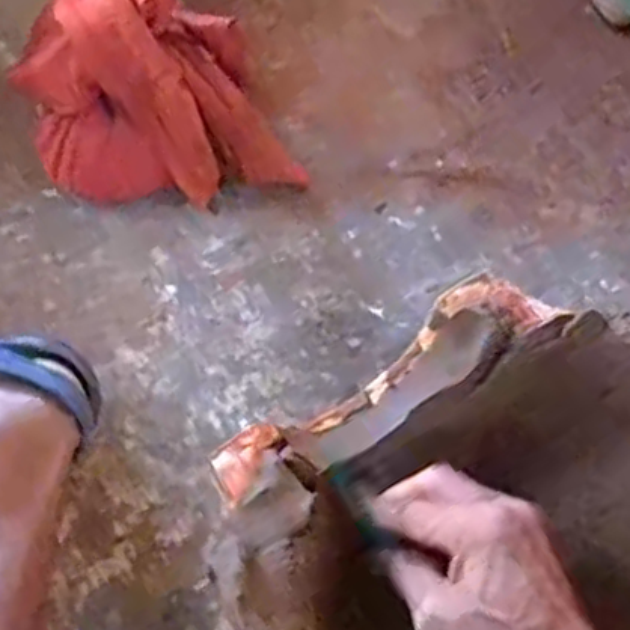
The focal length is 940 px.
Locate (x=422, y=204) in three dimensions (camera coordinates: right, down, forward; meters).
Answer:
(0.086, -0.089, 0.771)

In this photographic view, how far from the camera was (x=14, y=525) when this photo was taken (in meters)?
0.48

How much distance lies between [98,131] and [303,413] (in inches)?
10.47

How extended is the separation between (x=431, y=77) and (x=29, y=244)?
1.231ft

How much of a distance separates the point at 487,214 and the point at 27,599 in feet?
1.56

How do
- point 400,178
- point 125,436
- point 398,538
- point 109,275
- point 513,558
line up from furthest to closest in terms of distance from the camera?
point 400,178, point 109,275, point 125,436, point 398,538, point 513,558

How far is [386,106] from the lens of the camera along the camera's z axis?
0.82 m

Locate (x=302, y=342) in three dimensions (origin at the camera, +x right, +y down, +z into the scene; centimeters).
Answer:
(-1.0, 2.1, 69.2)

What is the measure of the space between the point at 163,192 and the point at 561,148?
33.6 cm

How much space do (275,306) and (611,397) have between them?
27.6cm

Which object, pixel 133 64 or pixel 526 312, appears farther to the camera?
pixel 133 64

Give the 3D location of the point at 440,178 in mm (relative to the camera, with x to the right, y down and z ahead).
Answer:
(103, -112, 787)

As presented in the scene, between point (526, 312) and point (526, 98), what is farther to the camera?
point (526, 98)

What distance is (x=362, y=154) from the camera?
78.8 centimetres

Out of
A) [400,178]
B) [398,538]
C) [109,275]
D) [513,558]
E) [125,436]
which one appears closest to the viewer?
[513,558]

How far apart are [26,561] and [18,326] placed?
0.830 feet

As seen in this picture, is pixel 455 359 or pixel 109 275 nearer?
pixel 455 359

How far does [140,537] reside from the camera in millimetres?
598

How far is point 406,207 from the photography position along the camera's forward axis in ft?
2.52

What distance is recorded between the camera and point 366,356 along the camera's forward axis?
692mm

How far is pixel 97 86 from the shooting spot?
0.69 metres

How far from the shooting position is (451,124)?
0.81 meters

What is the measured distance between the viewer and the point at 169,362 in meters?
0.67
